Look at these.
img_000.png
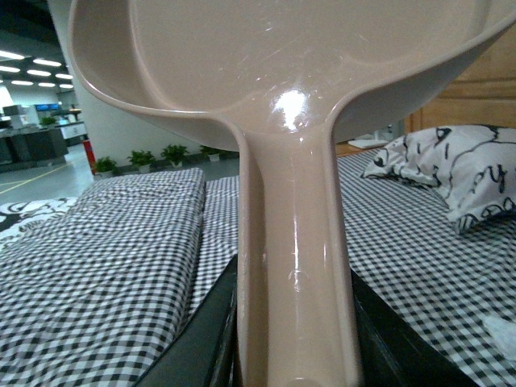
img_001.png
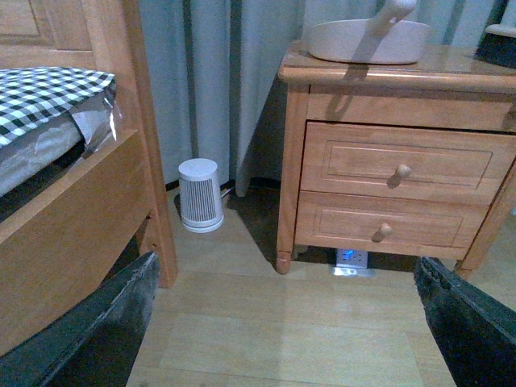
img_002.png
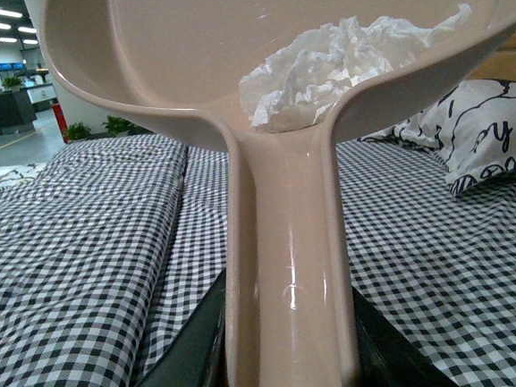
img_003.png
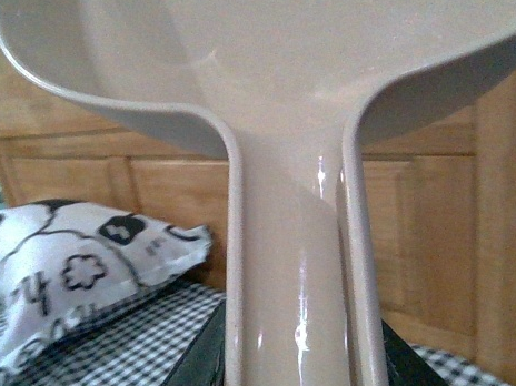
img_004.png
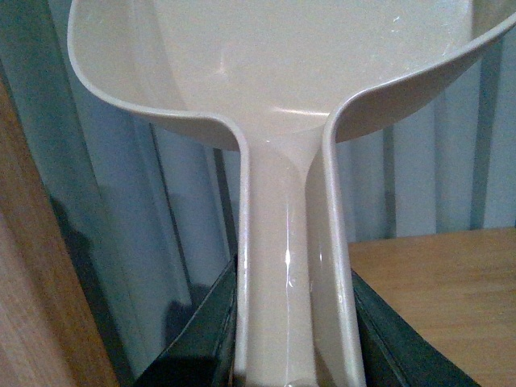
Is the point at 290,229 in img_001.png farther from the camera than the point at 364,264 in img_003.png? yes
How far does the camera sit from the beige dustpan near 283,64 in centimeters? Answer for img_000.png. 16.5 centimeters
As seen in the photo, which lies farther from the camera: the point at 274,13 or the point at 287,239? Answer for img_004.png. the point at 274,13
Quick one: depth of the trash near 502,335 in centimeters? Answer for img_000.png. 7.5 centimeters
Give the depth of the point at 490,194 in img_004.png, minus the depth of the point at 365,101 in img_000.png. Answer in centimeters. 55.9 centimeters
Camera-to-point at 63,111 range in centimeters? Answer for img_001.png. 37.7 centimeters
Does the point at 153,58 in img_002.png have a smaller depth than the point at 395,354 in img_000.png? no
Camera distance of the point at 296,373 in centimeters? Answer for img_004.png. 8.1 centimeters
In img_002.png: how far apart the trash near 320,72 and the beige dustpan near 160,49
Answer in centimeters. 10.2 centimeters
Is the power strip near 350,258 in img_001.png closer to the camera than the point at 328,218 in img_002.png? no
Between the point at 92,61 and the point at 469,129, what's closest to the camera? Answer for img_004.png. the point at 92,61
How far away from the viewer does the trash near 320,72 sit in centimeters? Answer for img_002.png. 14.5 centimeters
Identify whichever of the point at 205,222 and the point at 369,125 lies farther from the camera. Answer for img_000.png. the point at 205,222
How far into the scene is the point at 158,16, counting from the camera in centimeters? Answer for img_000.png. 19.7 centimeters
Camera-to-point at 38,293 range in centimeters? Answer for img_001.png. 32.7 centimeters
